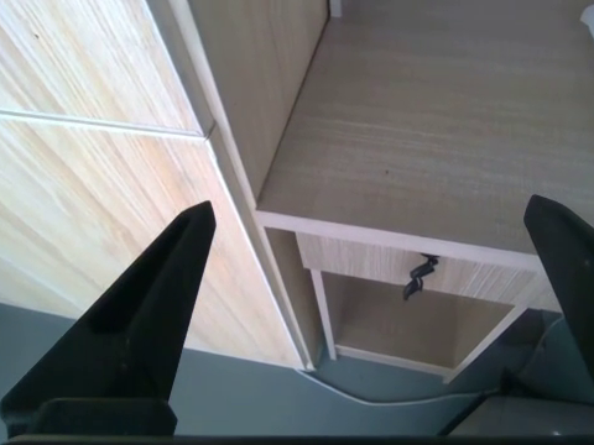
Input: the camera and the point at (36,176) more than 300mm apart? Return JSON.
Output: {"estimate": true}
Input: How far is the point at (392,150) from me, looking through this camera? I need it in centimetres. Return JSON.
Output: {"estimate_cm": 40.1}
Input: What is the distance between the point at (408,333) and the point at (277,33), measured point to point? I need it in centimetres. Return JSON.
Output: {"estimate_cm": 70.2}
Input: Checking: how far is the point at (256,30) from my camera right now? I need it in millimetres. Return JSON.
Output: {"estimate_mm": 317}
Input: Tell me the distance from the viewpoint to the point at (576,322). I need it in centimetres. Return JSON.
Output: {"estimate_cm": 9.5}
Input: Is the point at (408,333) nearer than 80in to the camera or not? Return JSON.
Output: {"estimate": true}
